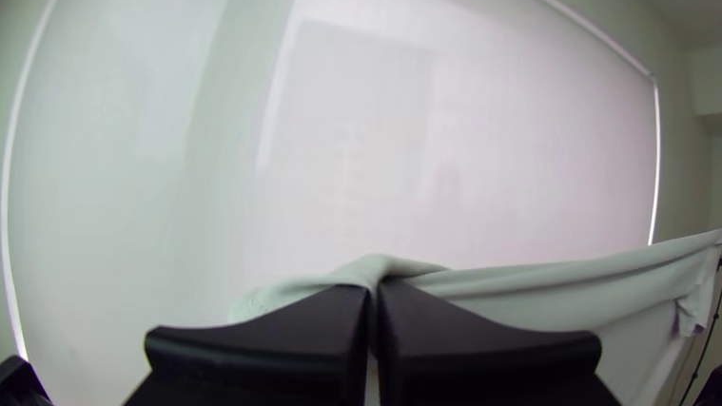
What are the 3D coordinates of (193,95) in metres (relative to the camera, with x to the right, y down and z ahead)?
(-0.294, -0.185, 0.499)

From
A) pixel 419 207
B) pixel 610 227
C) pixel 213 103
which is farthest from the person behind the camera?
pixel 610 227

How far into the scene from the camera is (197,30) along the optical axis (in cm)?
48.2

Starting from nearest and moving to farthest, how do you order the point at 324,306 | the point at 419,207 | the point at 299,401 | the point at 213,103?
the point at 299,401 → the point at 324,306 → the point at 213,103 → the point at 419,207

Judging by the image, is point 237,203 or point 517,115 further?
point 517,115

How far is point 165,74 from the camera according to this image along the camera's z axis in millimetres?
482

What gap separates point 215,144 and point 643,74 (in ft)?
4.102

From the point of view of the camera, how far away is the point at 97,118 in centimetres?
46.2

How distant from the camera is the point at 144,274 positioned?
50.9cm

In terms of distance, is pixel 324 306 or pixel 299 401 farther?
pixel 324 306

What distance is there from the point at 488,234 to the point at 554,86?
38.9cm

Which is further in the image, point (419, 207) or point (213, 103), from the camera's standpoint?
point (419, 207)

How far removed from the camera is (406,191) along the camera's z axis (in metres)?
0.588

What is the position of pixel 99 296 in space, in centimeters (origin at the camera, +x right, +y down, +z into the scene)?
(-53.4, 19.3, 49.0)

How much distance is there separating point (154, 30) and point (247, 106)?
25.5cm

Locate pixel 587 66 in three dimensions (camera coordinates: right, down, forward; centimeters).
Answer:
(59.4, -36.0, 65.9)

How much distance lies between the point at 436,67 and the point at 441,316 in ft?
1.977

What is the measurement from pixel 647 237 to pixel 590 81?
57.2cm

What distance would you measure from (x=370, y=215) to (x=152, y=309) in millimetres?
461

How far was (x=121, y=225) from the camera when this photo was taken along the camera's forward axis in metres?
0.492

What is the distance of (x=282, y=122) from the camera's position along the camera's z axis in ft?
1.764

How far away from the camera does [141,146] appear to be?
490mm

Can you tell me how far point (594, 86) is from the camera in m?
0.669
